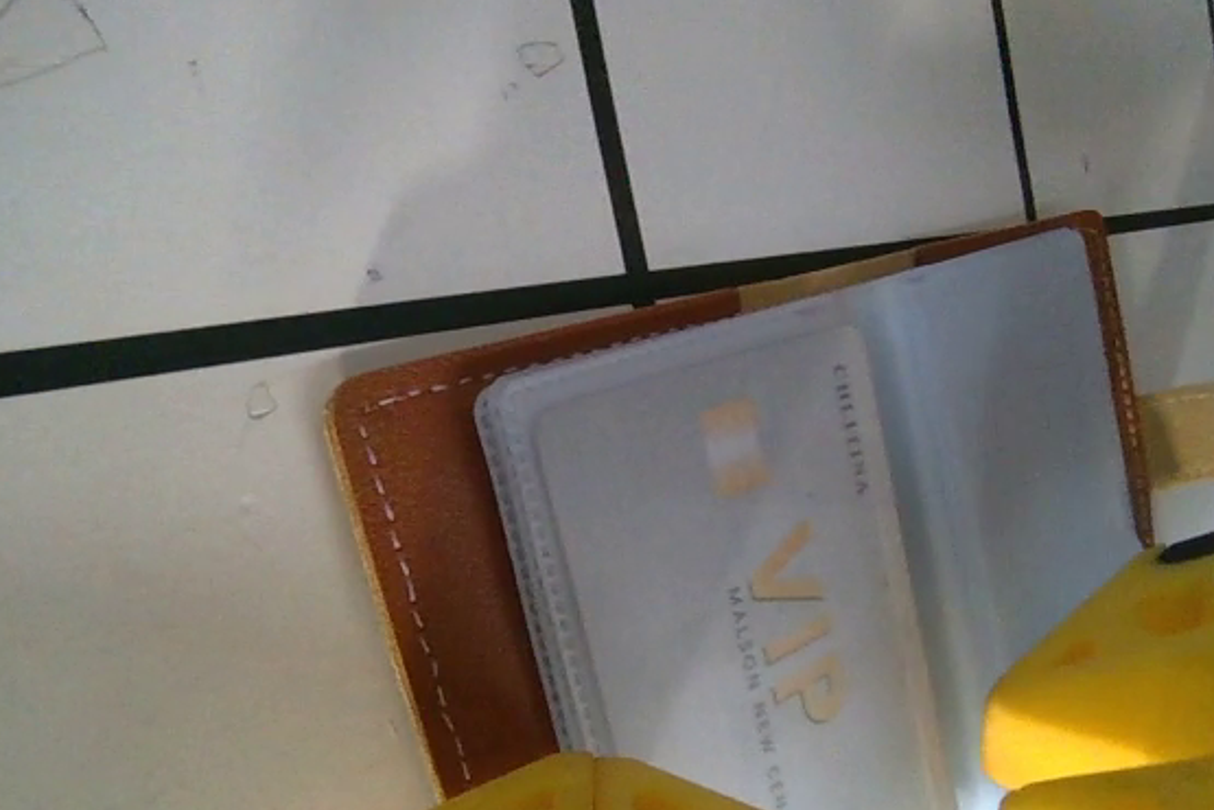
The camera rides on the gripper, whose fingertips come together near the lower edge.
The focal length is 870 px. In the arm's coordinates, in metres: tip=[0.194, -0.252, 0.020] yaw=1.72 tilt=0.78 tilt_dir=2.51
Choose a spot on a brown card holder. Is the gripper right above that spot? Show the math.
Brown card holder: at (423, 570)
Spot straight below the gripper: (528, 777)
Error right in the picture ≈ -0.017 m
Error up in the picture ≈ 0.025 m
Picture right, in the arm's axes = (cos(yaw), sin(yaw)) = (cos(1.72), sin(1.72)) = (-0.149, 0.989)
Picture up, in the arm's axes = (-sin(yaw), cos(yaw)) = (-0.989, -0.149)
Move = error right × picture right + error up × picture up = -0.017 × (-0.149, 0.989) + 0.025 × (-0.989, -0.149) = (-0.022, -0.021) m
Target = tip + move = (0.194, -0.252) + (-0.022, -0.021) = (0.172, -0.273) m
Distance to move = √((-0.022)² + (-0.021)²) = 0.030 m
Lined up (within 0.02 m)? 0.030 ≥ 0.02, so no
